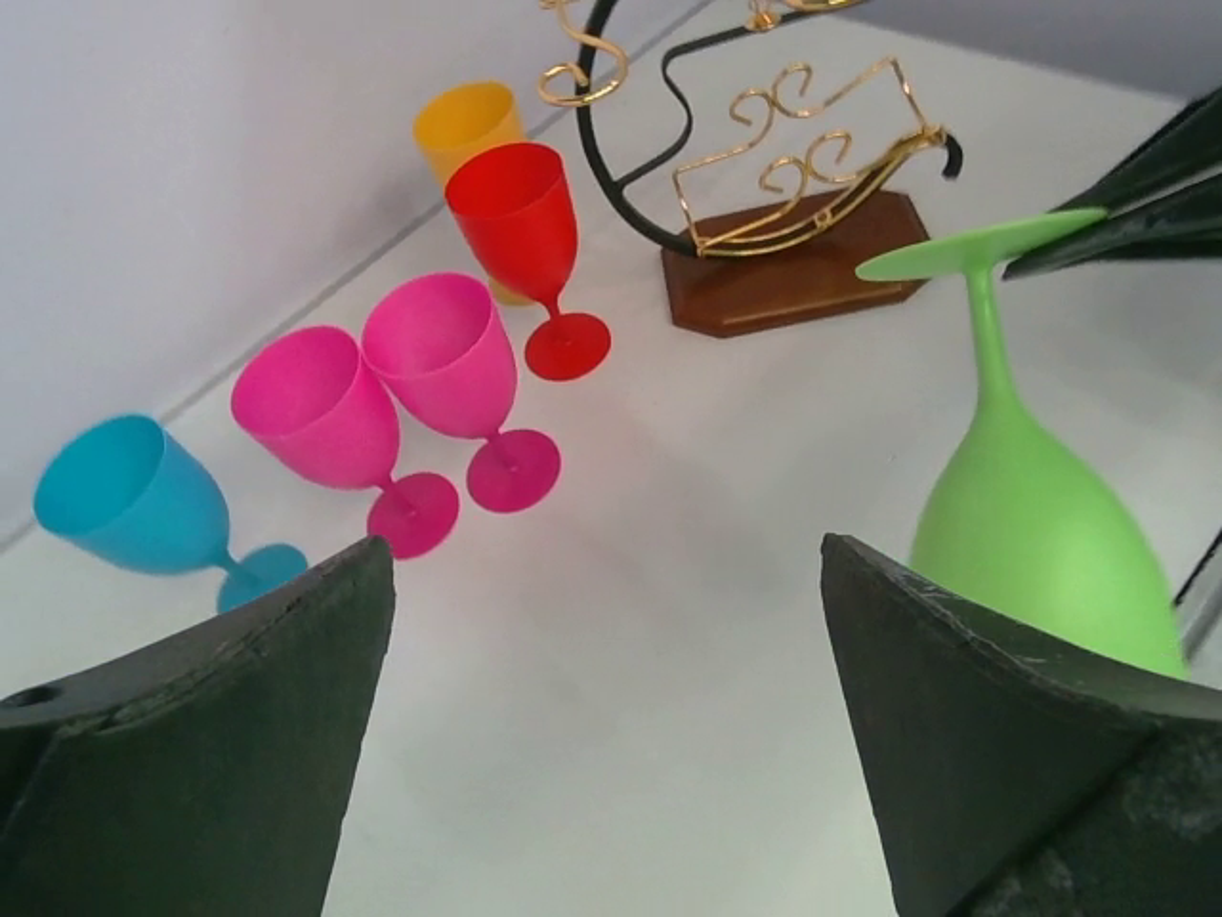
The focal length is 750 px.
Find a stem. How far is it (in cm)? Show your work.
Position in the image: (995, 383)
Edges: (985, 266), (998, 403)
Span in pixels = √((998 − 985)² + (403 − 266)²) = 138 px
True span ≈ 4.4 cm
Distance = focal length × true span / span in pixels = 750 × 4.4 / 138 = 23.9 cm
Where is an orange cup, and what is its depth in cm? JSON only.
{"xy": [472, 119], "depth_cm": 58.0}
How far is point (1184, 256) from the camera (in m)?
0.230
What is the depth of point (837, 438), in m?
0.526
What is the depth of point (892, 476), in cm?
50.1
